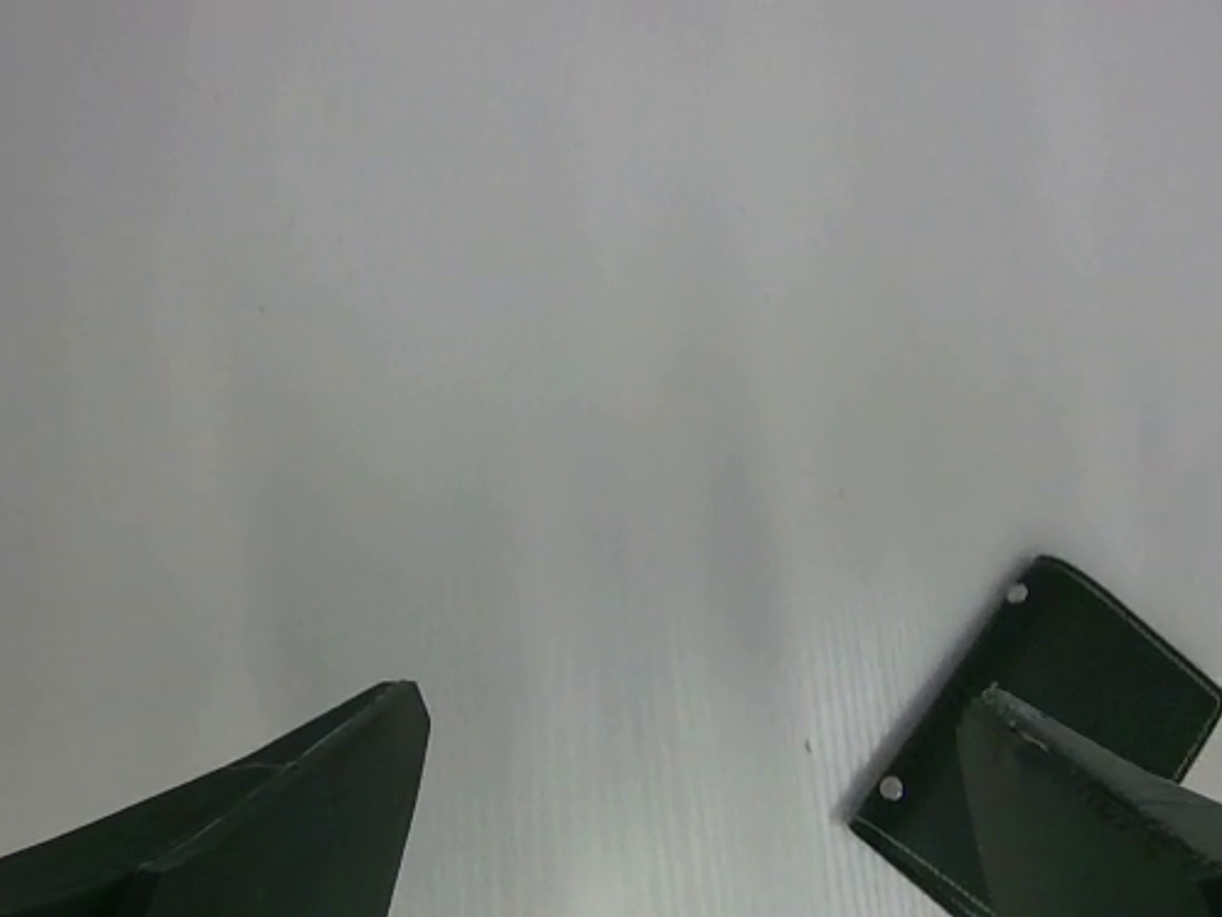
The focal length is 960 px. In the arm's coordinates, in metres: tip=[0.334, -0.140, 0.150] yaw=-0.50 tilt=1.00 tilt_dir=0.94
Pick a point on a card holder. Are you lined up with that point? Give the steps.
Card holder: at (1063, 645)
Spot straight below the gripper: (598, 709)
Gap right in the image ≈ 0.141 m
Gap up in the image ≈ 0.019 m
Image right, in the arm's axes = (cos(yaw), sin(yaw)) = (cos(-0.50), sin(-0.50)) = (0.878, -0.479)
Image up, in the arm's axes = (-sin(yaw), cos(yaw)) = (0.479, 0.878)
Move = gap right × image right + gap up × image up = 0.141 × (0.878, -0.479) + 0.019 × (0.479, 0.878) = (0.133, -0.051) m
New position = tip + move = (0.334, -0.140) + (0.133, -0.051) = (0.467, -0.191) m
Distance to move = √(0.133² + (-0.051)²) = 0.142 m
Lined up (within 0.02 m)? 0.142 ≥ 0.02, so no
